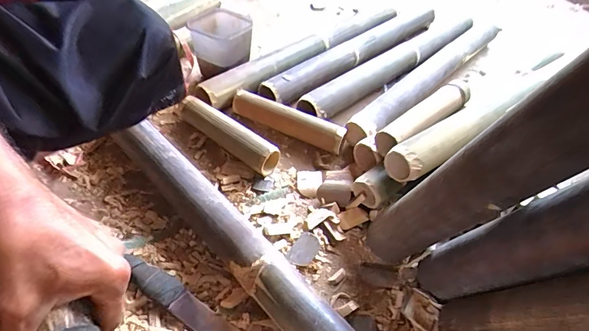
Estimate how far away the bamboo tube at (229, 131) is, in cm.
71.8
